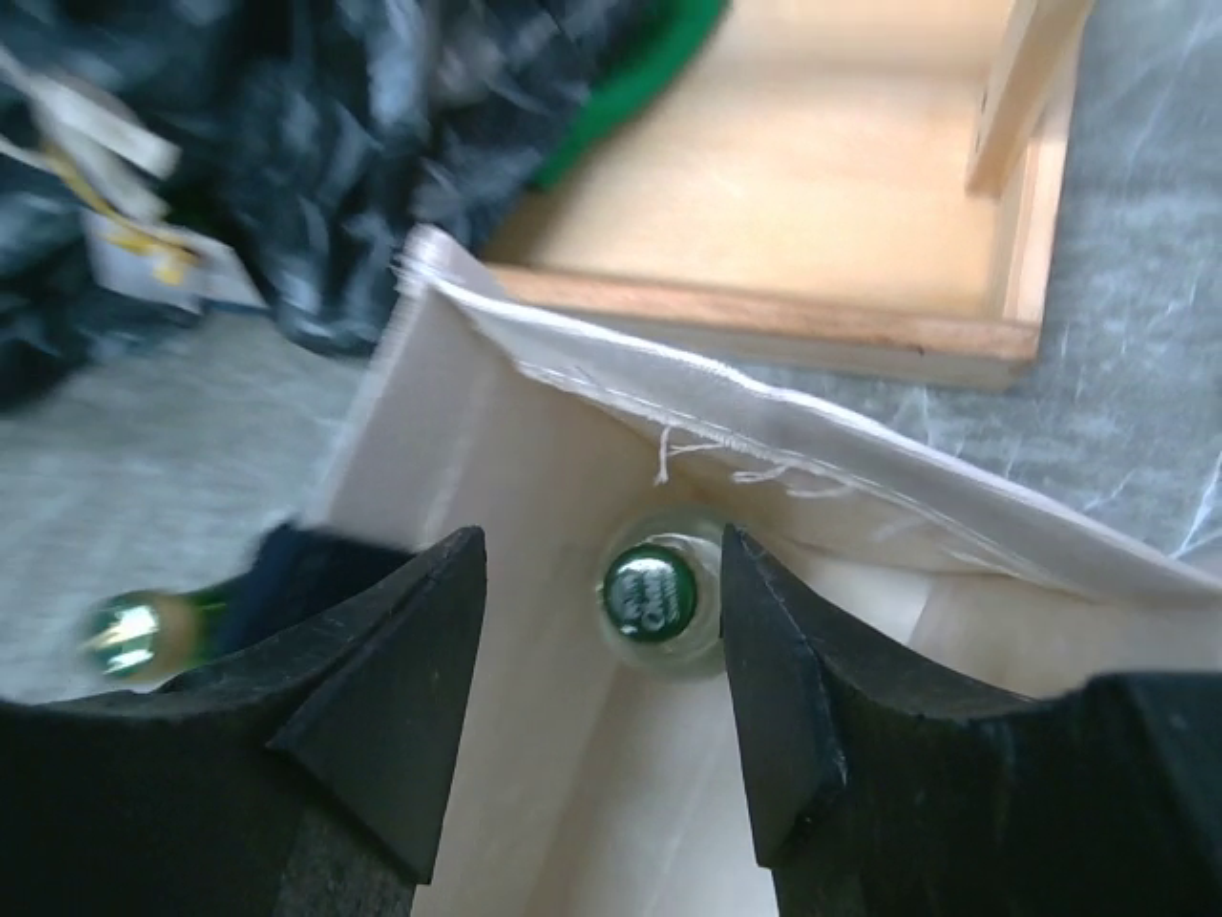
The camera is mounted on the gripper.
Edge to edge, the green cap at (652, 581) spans 2.6 cm.
